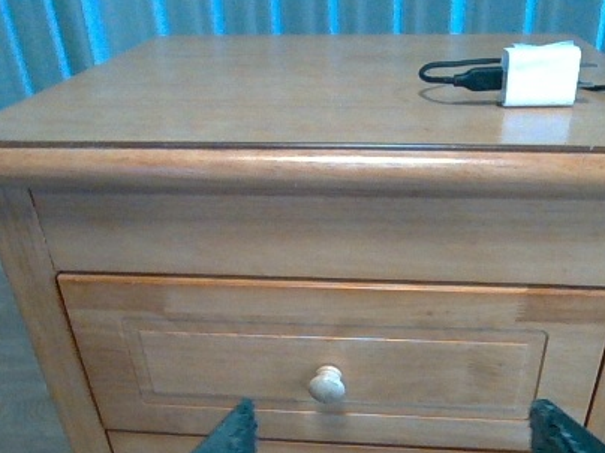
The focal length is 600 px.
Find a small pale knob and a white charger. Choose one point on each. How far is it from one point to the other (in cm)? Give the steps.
Small pale knob: at (328, 384), depth ≈ 41.5 cm
White charger: at (541, 74), depth ≈ 38.9 cm
Difference in the image plane ≈ 25.1 cm
Depth difference = 41.5 - 38.9 = 2.6 cm
Straight-line distance = √(difference in the image plane² + depth difference²) = √(25.1² + 2.6²) = 25.2 cm
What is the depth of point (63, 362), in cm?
44.5
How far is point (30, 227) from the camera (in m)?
0.39
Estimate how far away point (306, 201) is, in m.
0.36
